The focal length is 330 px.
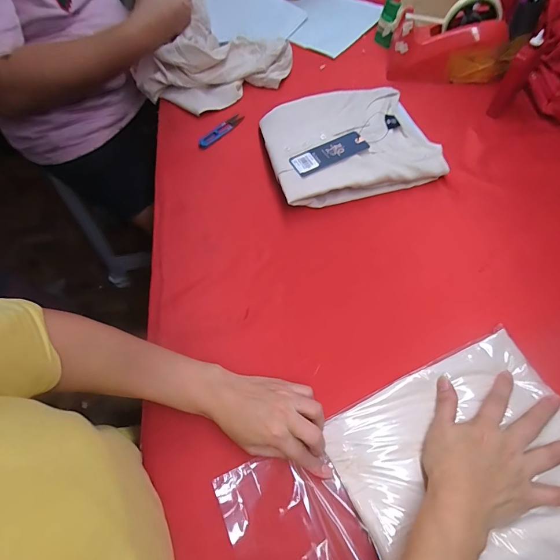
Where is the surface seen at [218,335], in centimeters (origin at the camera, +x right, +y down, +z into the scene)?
(-7.8, 7.2, 42.4)

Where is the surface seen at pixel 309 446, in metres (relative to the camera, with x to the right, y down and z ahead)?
(0.030, 0.169, 0.335)

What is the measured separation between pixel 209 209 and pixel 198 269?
0.343 feet

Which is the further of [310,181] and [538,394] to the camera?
[310,181]

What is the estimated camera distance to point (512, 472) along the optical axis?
307 millimetres

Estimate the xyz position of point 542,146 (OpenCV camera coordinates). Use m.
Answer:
(0.423, -0.215, 0.532)

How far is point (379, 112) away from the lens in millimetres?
538

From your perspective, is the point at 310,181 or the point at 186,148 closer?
the point at 310,181

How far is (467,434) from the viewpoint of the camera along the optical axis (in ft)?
1.084

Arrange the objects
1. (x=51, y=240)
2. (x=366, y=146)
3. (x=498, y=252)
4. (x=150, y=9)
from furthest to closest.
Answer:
(x=51, y=240) > (x=150, y=9) > (x=366, y=146) > (x=498, y=252)

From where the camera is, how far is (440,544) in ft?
0.865

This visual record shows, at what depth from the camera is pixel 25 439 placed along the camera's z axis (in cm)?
20.2

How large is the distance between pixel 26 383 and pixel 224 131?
49.4 cm

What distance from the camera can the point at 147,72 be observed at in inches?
26.14

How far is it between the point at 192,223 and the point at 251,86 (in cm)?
32.6

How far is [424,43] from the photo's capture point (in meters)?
0.577

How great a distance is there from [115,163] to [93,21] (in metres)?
0.273

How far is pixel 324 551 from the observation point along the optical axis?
323 mm

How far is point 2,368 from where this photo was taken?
243mm

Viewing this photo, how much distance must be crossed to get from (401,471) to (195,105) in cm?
67.9

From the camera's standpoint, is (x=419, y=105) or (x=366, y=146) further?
(x=419, y=105)

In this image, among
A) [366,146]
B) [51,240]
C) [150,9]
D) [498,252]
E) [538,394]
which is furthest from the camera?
[51,240]

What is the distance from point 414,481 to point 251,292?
281 millimetres
